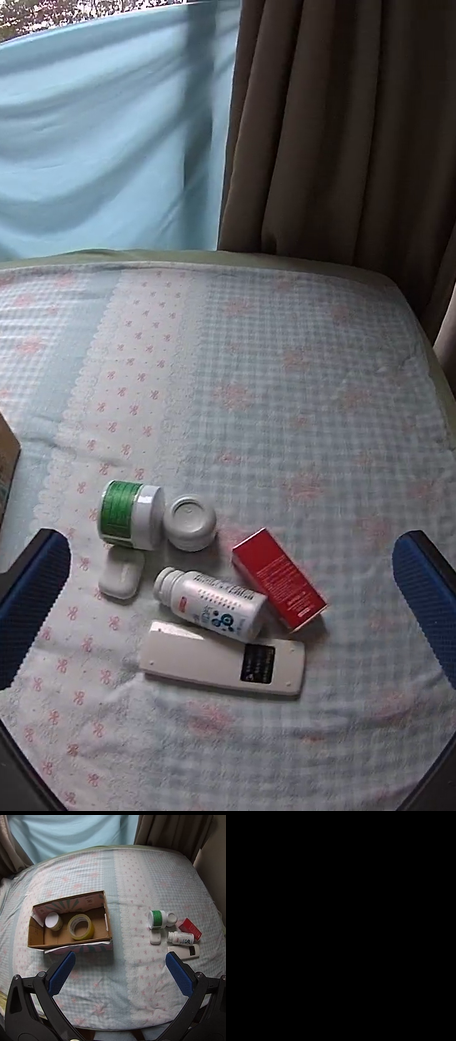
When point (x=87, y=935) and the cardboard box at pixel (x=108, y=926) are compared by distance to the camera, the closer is the cardboard box at pixel (x=108, y=926).
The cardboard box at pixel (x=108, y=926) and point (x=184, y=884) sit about 51.9 cm from each other.
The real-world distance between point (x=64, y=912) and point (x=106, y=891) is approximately 22.2 cm.
